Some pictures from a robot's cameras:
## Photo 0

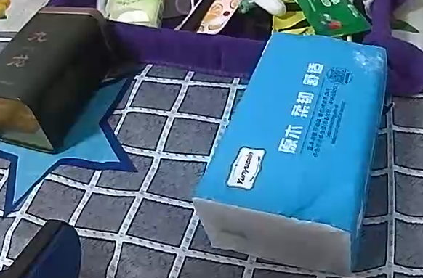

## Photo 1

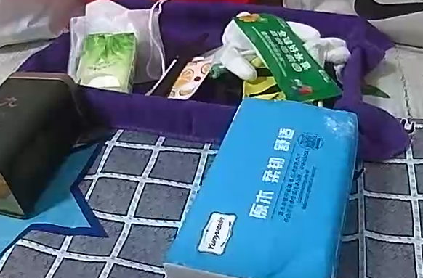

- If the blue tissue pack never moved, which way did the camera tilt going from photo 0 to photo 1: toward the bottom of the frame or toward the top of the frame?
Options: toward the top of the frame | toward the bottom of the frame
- toward the top of the frame
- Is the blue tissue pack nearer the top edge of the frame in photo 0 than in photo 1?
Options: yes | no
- yes
